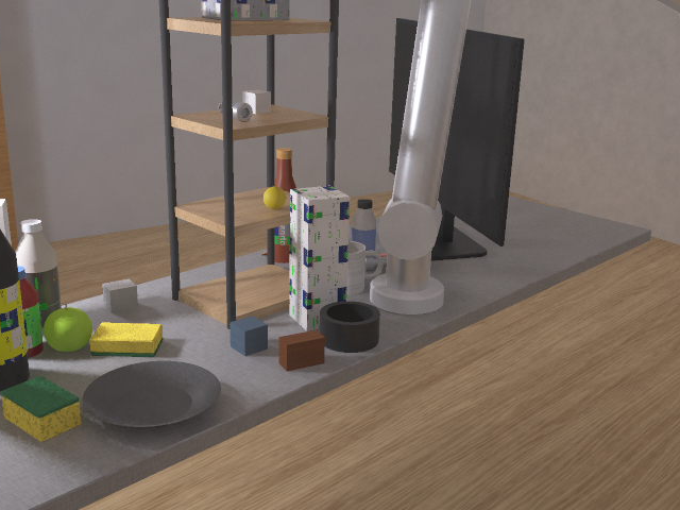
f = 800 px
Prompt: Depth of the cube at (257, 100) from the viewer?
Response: 1.39 m from the camera.

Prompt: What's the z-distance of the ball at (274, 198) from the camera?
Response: It's 1.38 m away.

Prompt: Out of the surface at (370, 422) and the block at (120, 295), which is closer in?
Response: The block at (120, 295) is closer.

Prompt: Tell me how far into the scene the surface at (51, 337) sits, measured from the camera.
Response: 1.22 m, roughly.

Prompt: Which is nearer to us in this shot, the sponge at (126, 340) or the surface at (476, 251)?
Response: The sponge at (126, 340) is in front.

